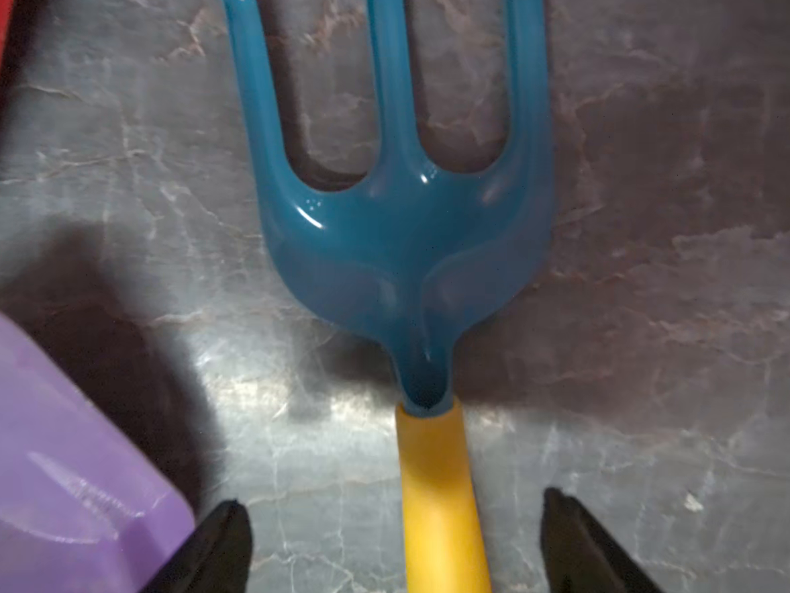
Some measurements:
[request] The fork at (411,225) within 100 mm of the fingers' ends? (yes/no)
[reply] Yes
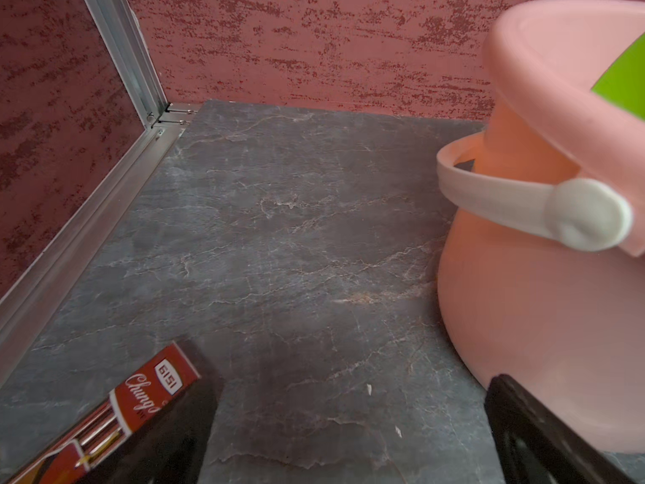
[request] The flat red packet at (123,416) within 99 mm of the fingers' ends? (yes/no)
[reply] No
